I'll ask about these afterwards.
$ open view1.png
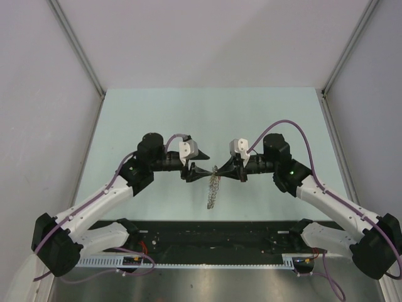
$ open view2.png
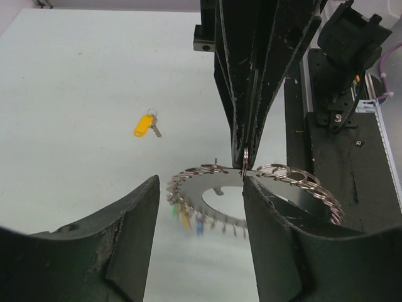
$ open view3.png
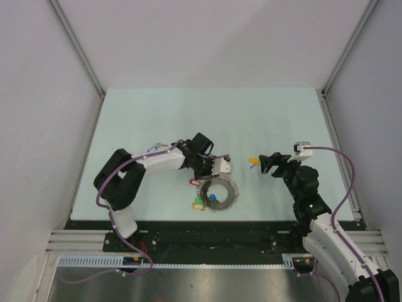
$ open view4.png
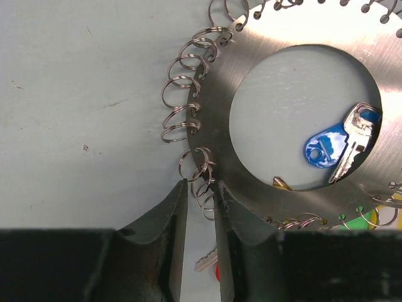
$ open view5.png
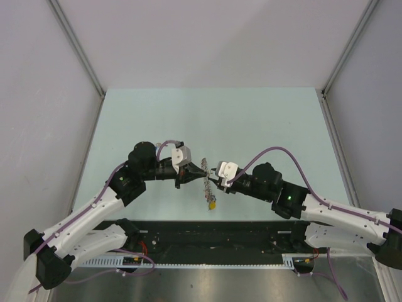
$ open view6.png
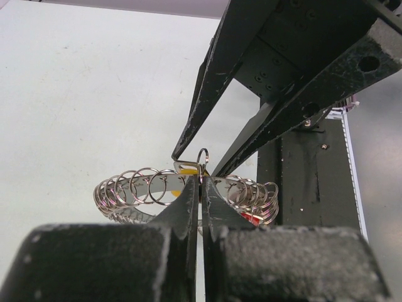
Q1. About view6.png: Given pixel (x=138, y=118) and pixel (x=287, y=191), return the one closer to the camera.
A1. pixel (x=287, y=191)

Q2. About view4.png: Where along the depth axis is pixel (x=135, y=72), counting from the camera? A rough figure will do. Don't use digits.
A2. one hundred fifty-three millimetres

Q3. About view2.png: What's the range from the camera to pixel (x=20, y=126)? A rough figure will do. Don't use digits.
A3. four hundred seventy-five millimetres

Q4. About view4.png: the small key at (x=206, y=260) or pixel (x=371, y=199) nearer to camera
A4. pixel (x=371, y=199)

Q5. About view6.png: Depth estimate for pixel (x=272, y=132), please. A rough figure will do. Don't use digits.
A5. one hundred forty-four millimetres

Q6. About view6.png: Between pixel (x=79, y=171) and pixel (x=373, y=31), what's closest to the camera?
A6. pixel (x=373, y=31)

